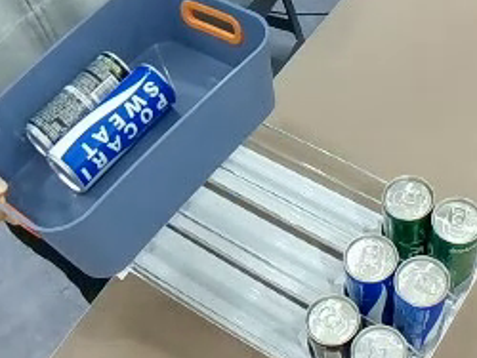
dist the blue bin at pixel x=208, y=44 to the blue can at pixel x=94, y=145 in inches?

Around 6.7 in, point to point.

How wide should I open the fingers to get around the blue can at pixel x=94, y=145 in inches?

1.9 in or so.

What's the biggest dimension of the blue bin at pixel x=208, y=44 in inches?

It's 11.5 in long.

